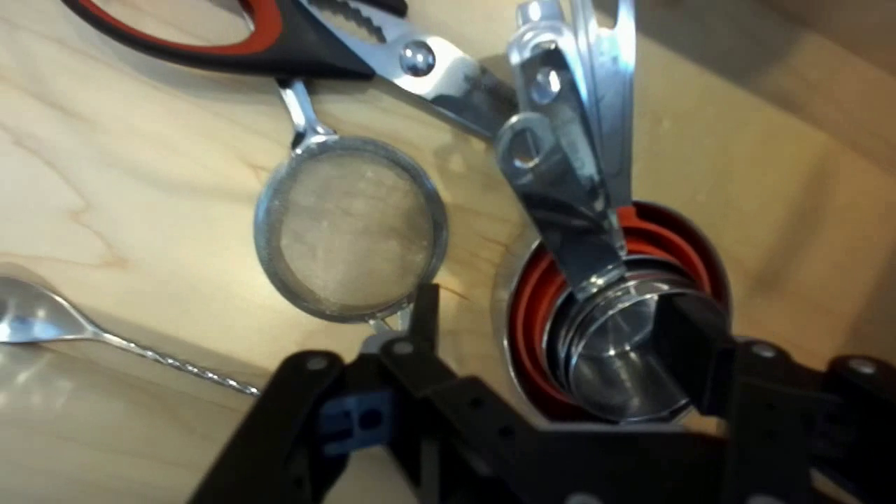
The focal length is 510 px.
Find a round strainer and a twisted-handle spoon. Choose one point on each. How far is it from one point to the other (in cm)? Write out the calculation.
Round strainer: pixel (354, 228), depth ≈ 21.5 cm
Twisted-handle spoon: pixel (29, 311), depth ≈ 20.1 cm
Offset in the image plane ≈ 12.9 cm
Depth offset = 21.5 - 20.1 = 1.4 cm
Straight-line distance = √(offset in the image plane² + depth offset²) = √(12.9² + 1.4²) = 13.0 cm
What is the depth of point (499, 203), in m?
0.222
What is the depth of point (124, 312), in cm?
21.5
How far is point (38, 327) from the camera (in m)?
0.202
